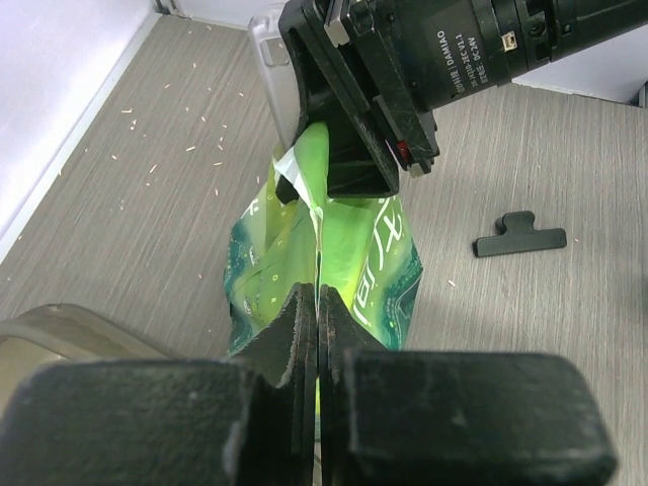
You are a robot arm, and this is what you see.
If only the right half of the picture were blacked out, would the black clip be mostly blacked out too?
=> Yes.
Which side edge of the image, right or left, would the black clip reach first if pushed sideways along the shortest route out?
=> Right.
